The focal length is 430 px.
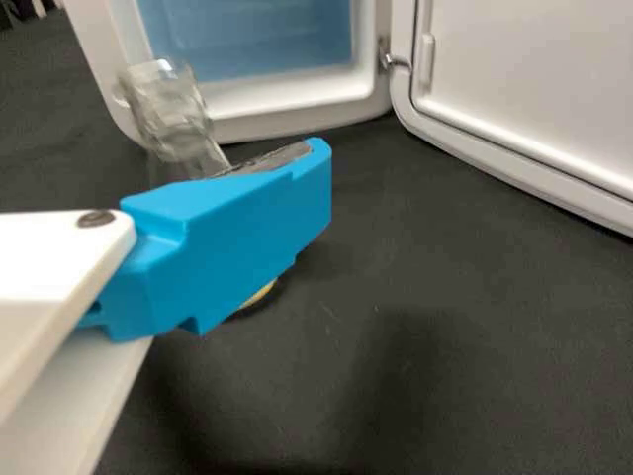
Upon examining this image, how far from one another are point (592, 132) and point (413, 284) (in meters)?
0.139

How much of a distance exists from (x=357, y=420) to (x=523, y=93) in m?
0.232

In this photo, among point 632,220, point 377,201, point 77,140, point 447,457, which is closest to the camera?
point 447,457

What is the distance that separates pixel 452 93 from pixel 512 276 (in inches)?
6.10

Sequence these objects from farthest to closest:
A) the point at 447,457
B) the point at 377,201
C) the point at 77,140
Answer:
the point at 77,140 > the point at 377,201 > the point at 447,457

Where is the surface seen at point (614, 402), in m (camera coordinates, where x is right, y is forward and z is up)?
(0.142, 0.204, -0.077)

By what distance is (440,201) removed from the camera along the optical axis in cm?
32.4

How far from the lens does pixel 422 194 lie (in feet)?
1.091

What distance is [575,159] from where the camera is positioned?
0.275 metres

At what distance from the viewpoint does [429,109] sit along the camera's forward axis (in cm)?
35.8

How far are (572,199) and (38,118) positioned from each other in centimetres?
56.1

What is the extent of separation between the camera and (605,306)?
0.242m

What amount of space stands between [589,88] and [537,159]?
55mm

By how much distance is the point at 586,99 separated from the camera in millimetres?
256

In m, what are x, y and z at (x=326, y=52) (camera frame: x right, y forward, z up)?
(0.014, 0.434, 0.186)

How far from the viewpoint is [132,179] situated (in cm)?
39.4

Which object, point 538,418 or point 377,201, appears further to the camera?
point 377,201

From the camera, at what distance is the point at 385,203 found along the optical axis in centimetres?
32.9

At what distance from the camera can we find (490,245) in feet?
0.936

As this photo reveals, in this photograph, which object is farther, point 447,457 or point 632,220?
point 632,220

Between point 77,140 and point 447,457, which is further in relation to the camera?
point 77,140

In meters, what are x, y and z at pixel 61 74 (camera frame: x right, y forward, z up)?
(-0.357, 0.620, 0.233)

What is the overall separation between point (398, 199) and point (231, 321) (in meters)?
0.157
